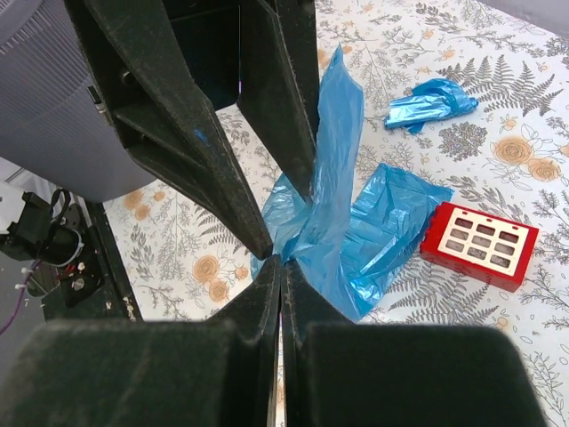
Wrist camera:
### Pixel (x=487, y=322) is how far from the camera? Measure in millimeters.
Maybe 356 mm.

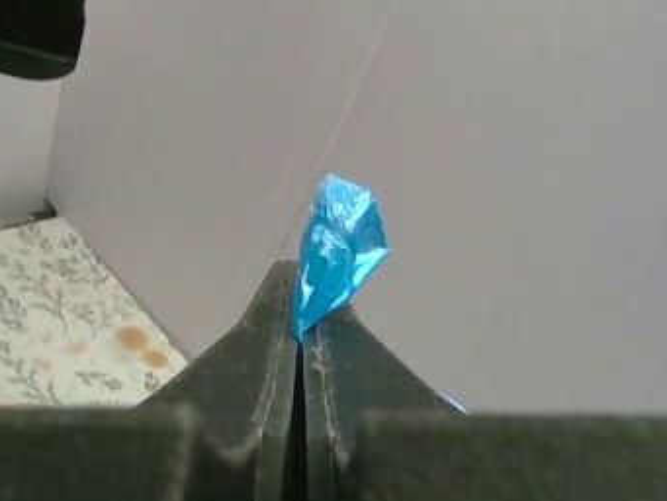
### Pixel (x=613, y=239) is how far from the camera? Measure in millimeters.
Maybe 581 mm.

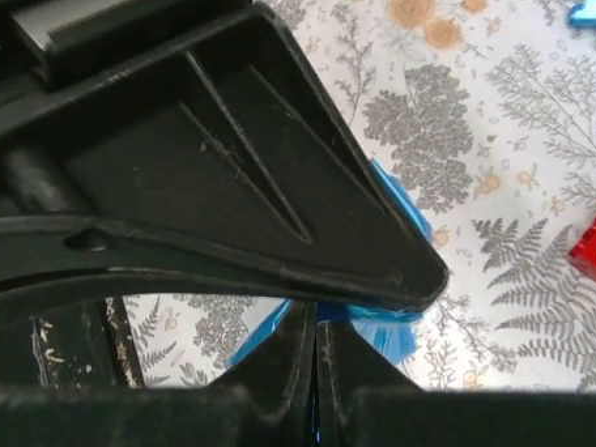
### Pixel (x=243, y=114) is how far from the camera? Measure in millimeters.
Maybe 124 mm.

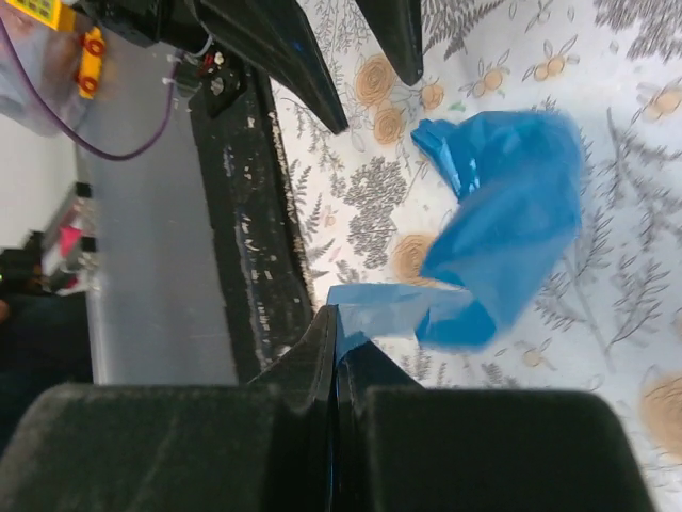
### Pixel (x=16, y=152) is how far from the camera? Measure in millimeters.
Maybe 2015 mm.

